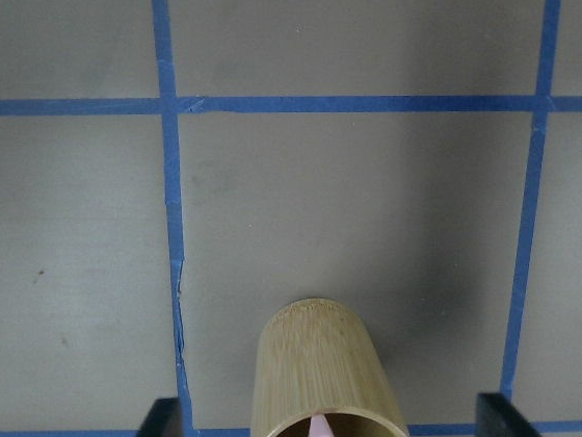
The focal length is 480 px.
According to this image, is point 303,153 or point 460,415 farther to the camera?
point 460,415

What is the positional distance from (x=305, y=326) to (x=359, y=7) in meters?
0.196

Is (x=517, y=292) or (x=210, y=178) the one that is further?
(x=517, y=292)

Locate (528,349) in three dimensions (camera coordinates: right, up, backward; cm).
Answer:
(17.3, -9.5, -34.7)

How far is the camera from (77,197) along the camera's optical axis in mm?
316

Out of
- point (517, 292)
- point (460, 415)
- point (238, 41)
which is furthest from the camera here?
point (460, 415)

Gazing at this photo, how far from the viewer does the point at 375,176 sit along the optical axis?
31.6 centimetres

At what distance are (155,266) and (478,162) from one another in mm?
227

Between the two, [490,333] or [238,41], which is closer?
[238,41]

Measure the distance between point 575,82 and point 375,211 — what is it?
149 mm

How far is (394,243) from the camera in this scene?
0.327 metres

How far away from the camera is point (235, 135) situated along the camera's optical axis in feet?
1.012

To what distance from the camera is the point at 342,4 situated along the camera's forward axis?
11.46 inches

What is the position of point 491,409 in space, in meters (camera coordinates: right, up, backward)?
(0.056, -0.054, -0.133)

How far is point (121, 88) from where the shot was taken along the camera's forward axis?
0.301 meters

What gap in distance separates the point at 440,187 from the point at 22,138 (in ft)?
0.890

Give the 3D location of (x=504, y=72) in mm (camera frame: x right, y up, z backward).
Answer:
(134, 92, -302)

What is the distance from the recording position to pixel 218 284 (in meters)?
0.332

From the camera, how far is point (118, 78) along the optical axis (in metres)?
0.299

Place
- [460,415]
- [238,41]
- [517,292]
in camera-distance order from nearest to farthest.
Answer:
1. [238,41]
2. [517,292]
3. [460,415]

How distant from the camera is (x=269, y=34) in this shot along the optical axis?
295 millimetres

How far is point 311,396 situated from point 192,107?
187mm

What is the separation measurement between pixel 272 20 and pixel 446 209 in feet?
0.540
